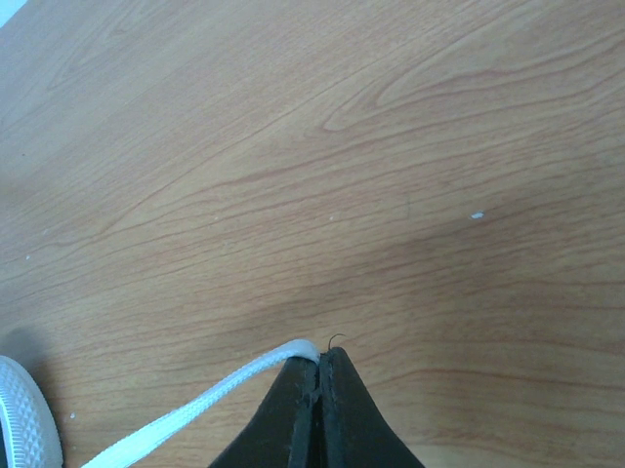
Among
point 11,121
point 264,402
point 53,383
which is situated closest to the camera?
point 264,402

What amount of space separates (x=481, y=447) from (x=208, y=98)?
219mm

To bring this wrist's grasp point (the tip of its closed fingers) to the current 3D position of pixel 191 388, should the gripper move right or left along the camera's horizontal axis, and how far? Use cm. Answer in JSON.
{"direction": "left", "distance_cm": 5.7}

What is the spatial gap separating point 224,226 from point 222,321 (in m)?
0.05

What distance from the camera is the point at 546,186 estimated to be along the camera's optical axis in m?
0.12

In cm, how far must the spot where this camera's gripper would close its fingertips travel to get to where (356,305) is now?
5.5

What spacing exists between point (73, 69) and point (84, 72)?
0.079ft

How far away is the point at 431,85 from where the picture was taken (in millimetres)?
157

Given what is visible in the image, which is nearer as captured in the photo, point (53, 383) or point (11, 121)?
point (53, 383)

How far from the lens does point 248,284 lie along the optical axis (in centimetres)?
17.6

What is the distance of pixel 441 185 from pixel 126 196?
0.20 meters

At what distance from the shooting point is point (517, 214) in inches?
5.03

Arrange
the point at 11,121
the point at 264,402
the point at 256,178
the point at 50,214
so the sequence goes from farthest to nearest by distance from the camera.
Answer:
1. the point at 11,121
2. the point at 50,214
3. the point at 256,178
4. the point at 264,402

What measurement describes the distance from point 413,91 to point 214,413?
0.16 meters

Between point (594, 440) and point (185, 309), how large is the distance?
0.17 metres

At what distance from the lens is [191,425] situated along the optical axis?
17.1 cm

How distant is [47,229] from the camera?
0.29 metres

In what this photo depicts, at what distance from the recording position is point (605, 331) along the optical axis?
0.11m

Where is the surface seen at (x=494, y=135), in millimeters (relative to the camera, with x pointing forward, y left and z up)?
(139, -66, 36)

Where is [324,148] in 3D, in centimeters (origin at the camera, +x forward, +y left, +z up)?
(17.6, -0.5, 3.9)

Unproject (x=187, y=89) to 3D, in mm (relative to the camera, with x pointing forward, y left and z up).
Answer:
(245, 81, 93)

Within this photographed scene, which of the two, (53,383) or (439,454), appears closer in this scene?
(439,454)

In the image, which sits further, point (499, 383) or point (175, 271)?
point (175, 271)

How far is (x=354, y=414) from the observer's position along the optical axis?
60mm

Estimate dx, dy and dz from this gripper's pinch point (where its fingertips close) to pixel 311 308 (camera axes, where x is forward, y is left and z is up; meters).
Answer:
(0.061, 0.002, 0.003)

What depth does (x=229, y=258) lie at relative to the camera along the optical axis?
18.7cm

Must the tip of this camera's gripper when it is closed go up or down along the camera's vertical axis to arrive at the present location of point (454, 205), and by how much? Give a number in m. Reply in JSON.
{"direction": "up", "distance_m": 0.044}
